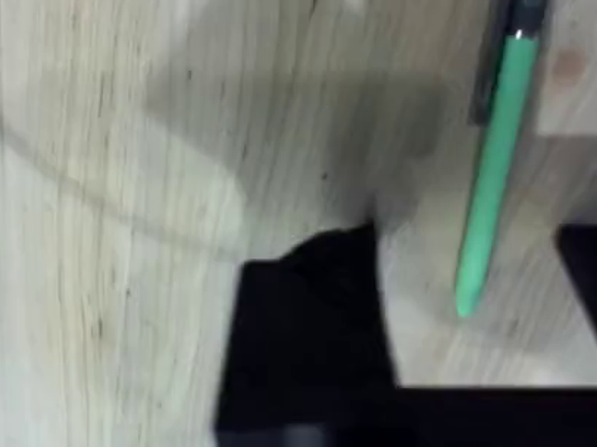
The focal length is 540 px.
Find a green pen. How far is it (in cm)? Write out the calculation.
Location: (515, 27)
Edges: (474, 116), (520, 126)
Apparent size = sqrt((520 - 474)^2 + (126 - 116)^2) = 47 px
Actual size: about 1.5 cm
Depth = focal length * actual size / apparent size = 540 * 1.5 / 47 = 17.2 cm
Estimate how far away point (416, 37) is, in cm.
16.9
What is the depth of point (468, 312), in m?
0.221
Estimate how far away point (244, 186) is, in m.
0.193
